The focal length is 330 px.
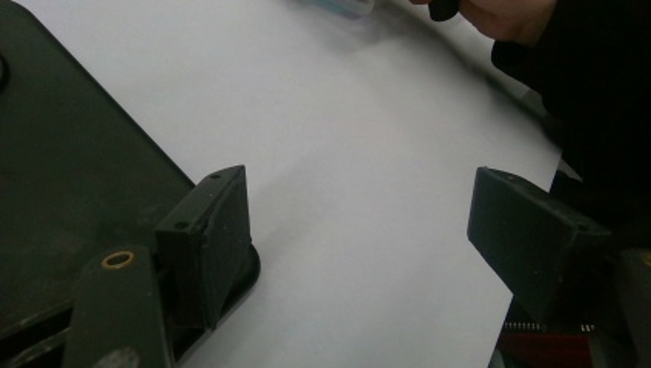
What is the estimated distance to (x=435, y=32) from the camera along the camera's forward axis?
30.3cm

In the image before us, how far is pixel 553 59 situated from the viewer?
0.858ft

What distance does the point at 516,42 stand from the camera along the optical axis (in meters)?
0.277

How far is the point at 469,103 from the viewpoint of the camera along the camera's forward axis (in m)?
0.272

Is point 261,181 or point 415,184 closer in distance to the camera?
point 261,181

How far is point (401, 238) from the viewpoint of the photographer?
0.181 metres

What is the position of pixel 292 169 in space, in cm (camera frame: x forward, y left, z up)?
(17.3, 1.7, 0.8)

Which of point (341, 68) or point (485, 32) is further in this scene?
point (485, 32)

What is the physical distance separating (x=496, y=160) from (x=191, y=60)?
0.219m

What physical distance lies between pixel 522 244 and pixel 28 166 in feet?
0.519

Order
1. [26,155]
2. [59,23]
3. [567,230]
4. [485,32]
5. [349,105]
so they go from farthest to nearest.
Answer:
1. [485,32]
2. [349,105]
3. [59,23]
4. [26,155]
5. [567,230]

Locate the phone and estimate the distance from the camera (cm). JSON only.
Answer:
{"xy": [68, 161], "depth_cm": 12.2}

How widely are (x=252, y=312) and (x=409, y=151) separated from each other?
13.8 cm

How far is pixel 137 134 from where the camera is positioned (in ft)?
0.457

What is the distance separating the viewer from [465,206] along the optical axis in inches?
8.40

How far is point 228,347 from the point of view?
0.125 m

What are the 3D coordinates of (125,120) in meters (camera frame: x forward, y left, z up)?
(0.140, 0.085, 0.027)
